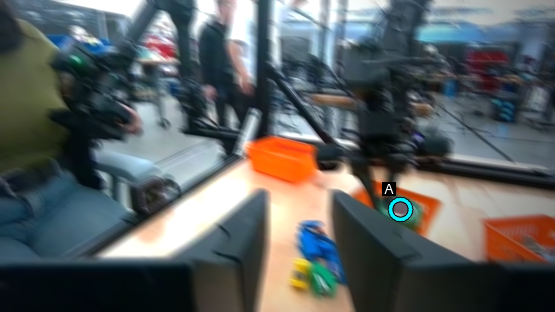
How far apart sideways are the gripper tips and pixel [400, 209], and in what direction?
right 16.5 cm
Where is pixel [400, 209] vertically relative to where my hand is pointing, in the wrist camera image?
down 15.4 cm
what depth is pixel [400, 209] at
39.8 cm
